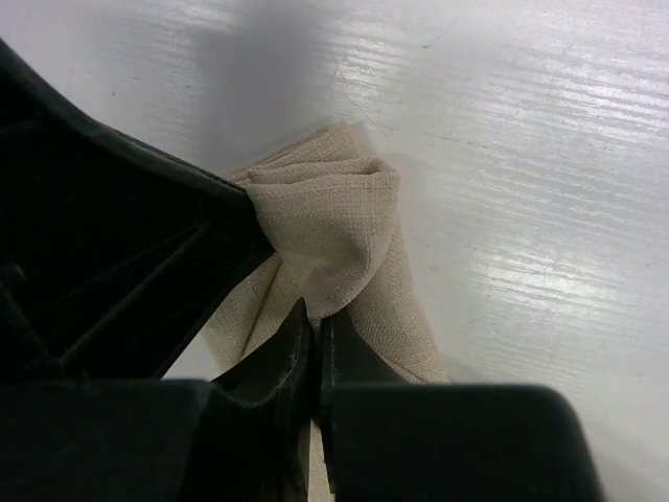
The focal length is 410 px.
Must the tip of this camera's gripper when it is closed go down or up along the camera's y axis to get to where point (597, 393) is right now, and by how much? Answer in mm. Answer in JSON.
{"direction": "down", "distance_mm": 32}

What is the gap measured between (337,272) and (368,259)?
11 mm

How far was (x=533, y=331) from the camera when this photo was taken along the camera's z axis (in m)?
0.15

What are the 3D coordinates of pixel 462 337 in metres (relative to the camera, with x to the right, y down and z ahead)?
(0.046, 0.031, 0.152)

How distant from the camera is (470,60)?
0.12 metres

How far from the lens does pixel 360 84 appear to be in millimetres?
129

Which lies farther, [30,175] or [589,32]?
[589,32]

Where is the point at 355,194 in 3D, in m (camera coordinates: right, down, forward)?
(0.006, -0.018, 0.122)

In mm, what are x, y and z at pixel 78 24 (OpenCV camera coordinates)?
(-88, -78, 139)

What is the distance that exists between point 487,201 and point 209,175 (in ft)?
0.28

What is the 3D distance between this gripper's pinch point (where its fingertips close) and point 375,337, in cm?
2.2

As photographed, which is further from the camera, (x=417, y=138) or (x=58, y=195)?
(x=417, y=138)

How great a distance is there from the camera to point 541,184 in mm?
129

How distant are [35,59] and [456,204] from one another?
15.7cm

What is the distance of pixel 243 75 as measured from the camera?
135mm

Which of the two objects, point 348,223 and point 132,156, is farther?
point 348,223

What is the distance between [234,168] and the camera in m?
0.15

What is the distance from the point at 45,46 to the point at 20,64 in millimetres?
119

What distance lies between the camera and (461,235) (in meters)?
0.14

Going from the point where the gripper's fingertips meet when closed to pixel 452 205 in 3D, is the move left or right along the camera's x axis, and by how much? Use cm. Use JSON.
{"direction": "right", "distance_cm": 4.3}

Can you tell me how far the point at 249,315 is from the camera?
158 millimetres

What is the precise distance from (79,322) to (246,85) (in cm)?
9.3

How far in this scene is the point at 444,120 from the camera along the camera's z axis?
128mm

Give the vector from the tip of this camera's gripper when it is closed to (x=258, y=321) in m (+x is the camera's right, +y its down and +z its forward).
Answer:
(-0.025, 0.007, 0.010)
